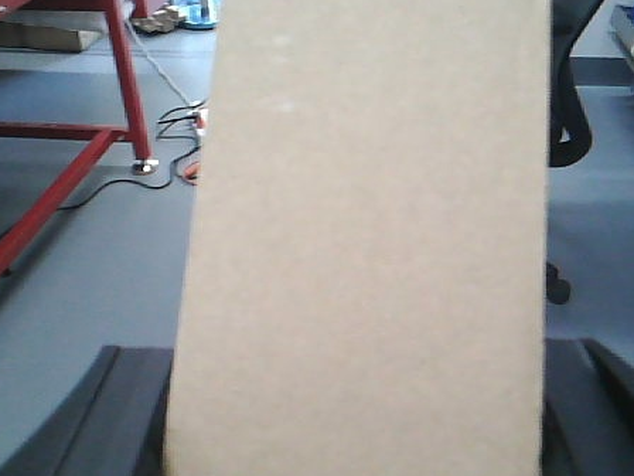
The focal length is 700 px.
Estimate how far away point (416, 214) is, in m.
0.084
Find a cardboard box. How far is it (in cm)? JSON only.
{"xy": [368, 237], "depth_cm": 8.4}
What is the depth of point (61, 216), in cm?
202.2
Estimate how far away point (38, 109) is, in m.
2.615
